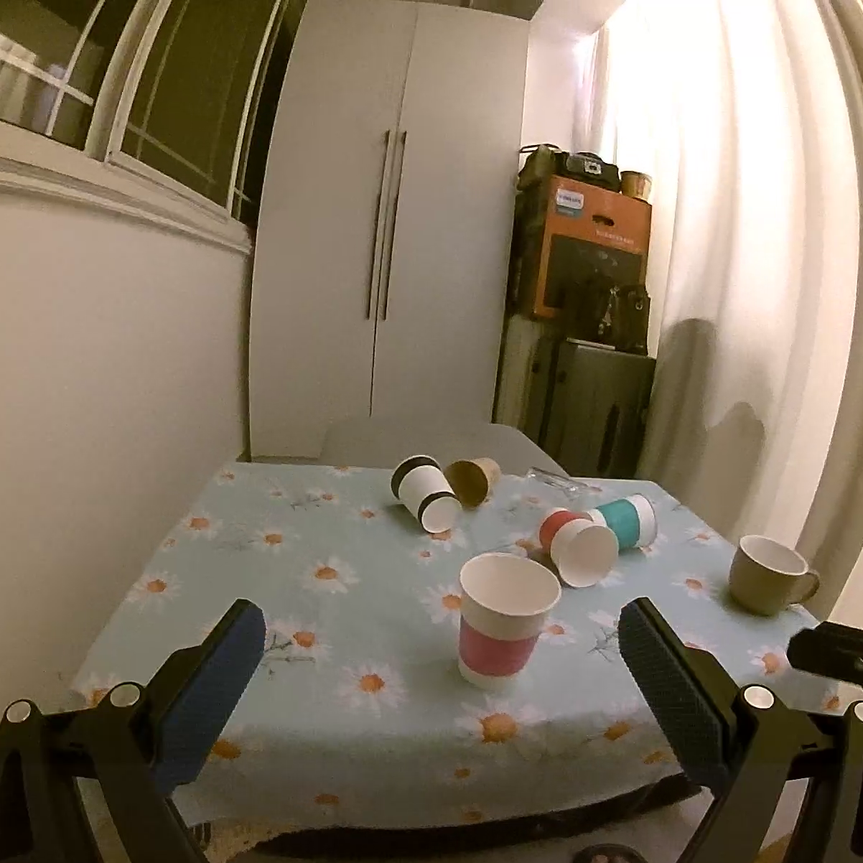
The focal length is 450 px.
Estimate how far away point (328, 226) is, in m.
1.45
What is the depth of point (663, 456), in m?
1.27
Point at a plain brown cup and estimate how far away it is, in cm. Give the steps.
Location: (476, 477)
Edge pixels: (466, 460), (486, 499)
Apparent span = √((486 − 466)² + (499 − 460)²) = 44 px
True span ≈ 6.1 cm
Depth = focal length × true span ÷ apparent span = 450 × 6.1 ÷ 44 = 62.4 cm
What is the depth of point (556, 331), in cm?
142.2
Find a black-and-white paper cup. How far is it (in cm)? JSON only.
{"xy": [423, 492], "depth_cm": 54.1}
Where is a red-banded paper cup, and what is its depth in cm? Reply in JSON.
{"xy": [576, 550], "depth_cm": 45.1}
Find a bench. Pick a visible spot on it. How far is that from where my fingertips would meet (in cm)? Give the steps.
Where the fingertips would meet: pixel (445, 596), depth ≈ 13.1 cm
Bench: pixel (431, 441), depth ≈ 102.5 cm
Forward = object depth − fingertip depth = 102.5 − 13.1 = 89.4 cm
Right of the fingertips ≈ -3.4 cm
Down from the fingertips ≈ -12.7 cm
Total distance = √(forward² + right² + down²) = √(89.4² + (-3.4)² + (-12.7)²) = 90.4 cm
